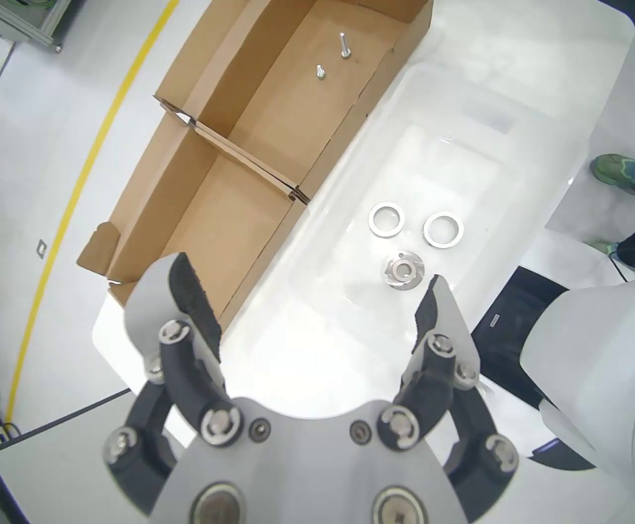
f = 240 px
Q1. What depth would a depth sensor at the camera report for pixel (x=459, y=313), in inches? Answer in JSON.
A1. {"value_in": 3.7}

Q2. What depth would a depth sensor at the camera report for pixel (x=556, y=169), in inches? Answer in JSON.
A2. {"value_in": 11.1}

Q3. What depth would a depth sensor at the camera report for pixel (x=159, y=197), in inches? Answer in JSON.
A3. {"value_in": 15.7}

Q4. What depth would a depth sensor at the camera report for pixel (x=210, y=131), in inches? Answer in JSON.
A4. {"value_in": 13.9}

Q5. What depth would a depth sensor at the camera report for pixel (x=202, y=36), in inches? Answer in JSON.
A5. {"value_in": 18.4}

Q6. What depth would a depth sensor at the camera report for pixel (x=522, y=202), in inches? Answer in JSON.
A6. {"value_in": 11.6}

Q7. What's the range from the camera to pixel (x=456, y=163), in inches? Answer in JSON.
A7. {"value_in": 12.6}

